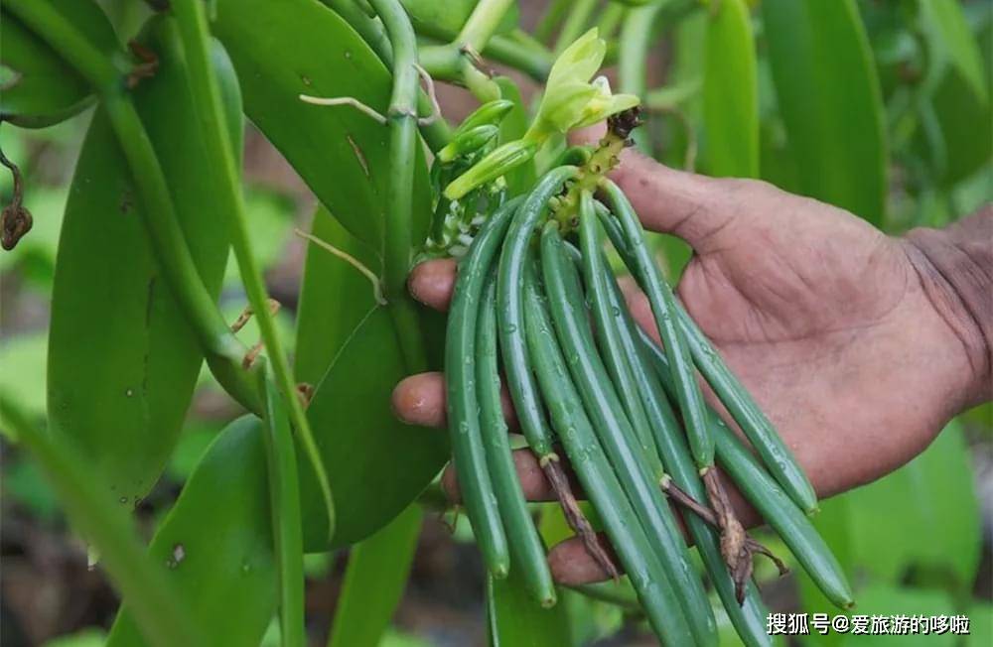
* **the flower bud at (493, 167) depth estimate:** 51.1 centimeters
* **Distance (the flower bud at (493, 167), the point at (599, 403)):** 8.1 centimeters
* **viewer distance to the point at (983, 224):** 68.6 centimeters
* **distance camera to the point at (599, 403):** 49.6 centimeters
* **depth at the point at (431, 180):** 53.1 centimeters
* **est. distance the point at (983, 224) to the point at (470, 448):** 29.7 centimeters
